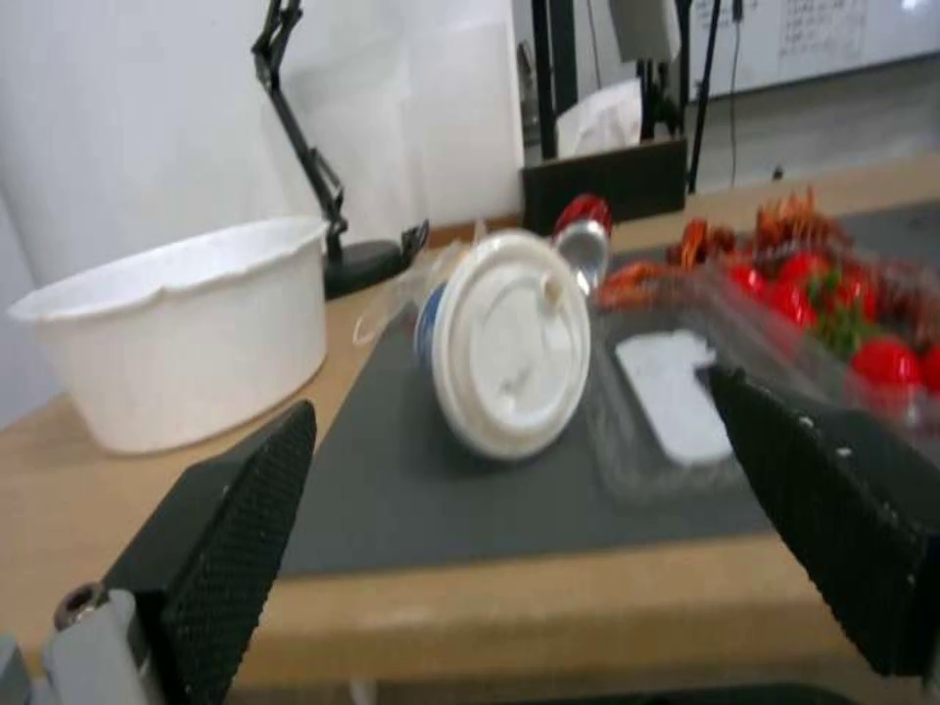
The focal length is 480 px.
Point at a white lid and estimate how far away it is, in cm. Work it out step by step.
Location: (510, 331)
Opposite edges: (433, 340), (589, 348)
Size in the image = √((589 − 433)² + (348 − 340)²) = 156 px
Real size ≈ 8.6 cm
Distance = focal length × real size ÷ size in the image = 480 × 8.6 ÷ 156 = 26.5 cm
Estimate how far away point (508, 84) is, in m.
0.701
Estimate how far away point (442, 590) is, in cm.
20.2
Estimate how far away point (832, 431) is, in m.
0.083
